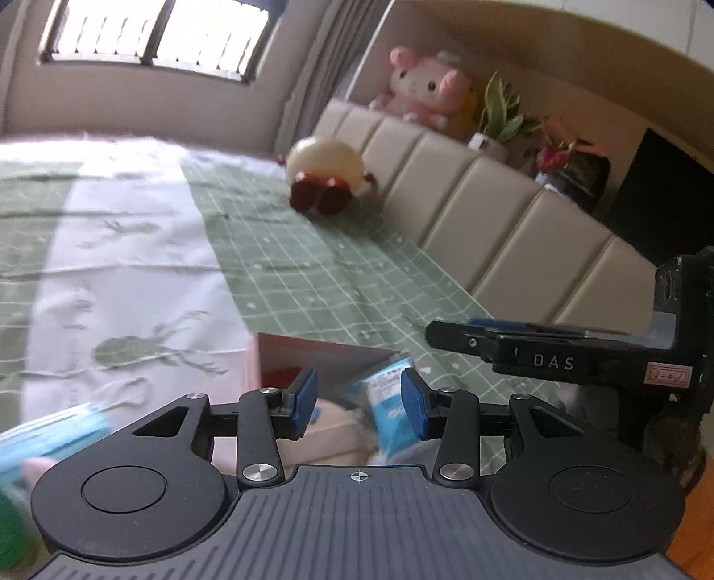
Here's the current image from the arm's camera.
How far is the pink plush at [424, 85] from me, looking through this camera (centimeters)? 110.2 cm
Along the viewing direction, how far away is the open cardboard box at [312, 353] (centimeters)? 35.9 cm
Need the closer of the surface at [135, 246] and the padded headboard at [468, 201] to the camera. The surface at [135, 246]
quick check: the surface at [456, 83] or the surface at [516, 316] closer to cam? The surface at [516, 316]
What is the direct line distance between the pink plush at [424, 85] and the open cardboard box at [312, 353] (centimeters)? 119.2 cm
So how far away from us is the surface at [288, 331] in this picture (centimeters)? 45.0 cm
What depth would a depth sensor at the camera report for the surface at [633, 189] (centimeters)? 74.4 cm
